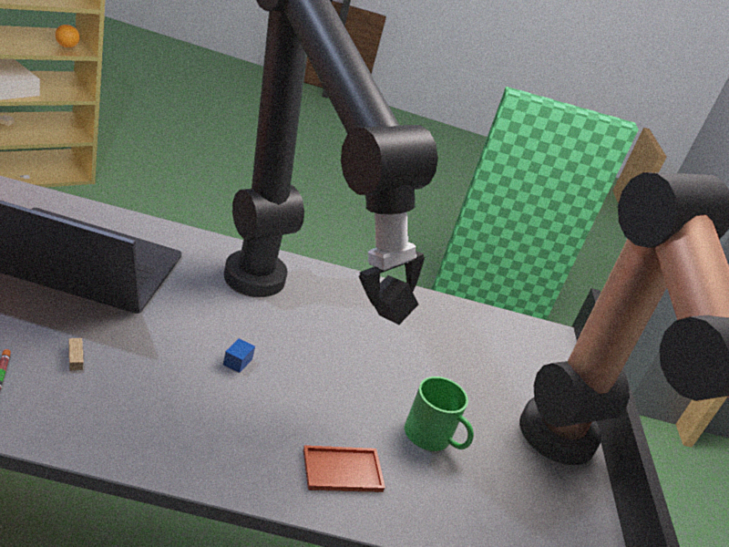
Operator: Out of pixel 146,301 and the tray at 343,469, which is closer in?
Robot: the tray at 343,469
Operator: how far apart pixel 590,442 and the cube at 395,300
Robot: 1.5 ft
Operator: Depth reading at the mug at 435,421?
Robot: 3.9 ft
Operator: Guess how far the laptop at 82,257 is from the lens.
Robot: 4.0 ft
